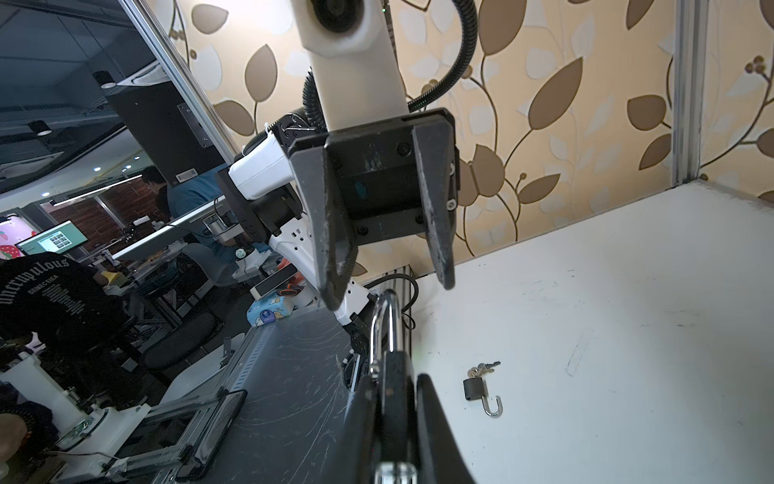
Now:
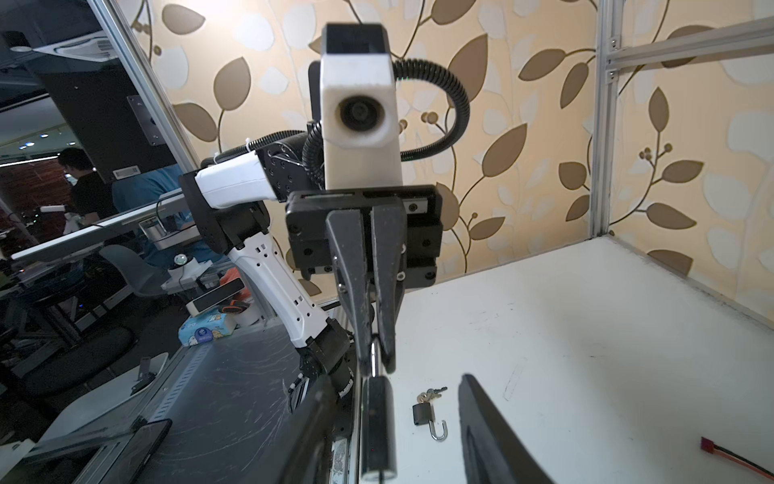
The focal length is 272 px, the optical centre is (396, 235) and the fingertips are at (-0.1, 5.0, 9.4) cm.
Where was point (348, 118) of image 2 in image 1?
[324, 16]
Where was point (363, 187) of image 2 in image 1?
[367, 122]
